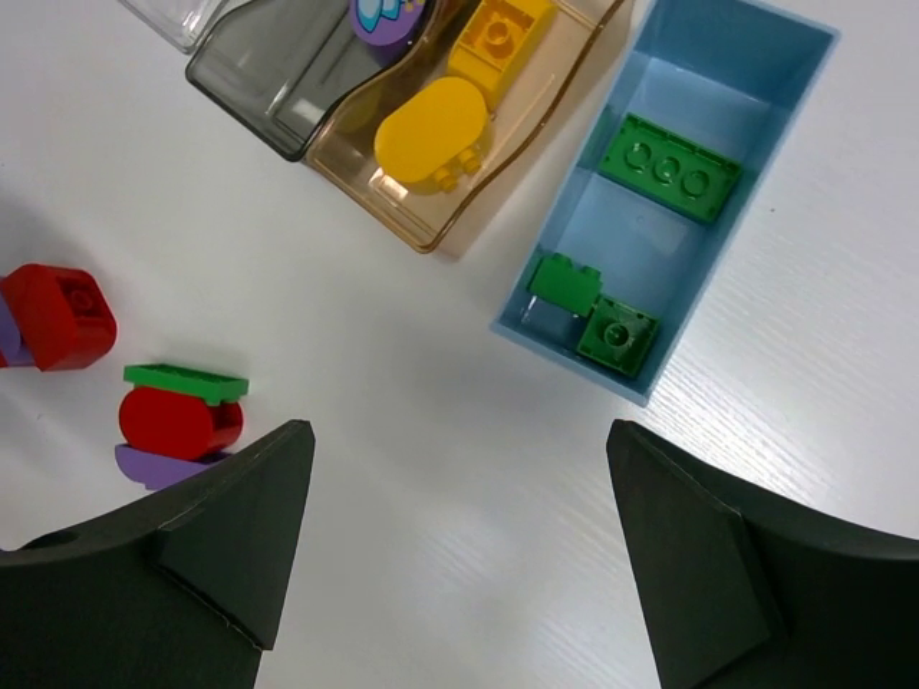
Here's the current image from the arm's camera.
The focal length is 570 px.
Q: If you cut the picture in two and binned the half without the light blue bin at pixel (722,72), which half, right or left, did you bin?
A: Left.
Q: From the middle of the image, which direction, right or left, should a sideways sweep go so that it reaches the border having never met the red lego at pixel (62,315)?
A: Right.
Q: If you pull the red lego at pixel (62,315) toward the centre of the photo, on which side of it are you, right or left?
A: Right.
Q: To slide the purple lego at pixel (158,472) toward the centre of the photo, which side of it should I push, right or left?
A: Left.
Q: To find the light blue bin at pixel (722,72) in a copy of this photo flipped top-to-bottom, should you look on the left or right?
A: Right.
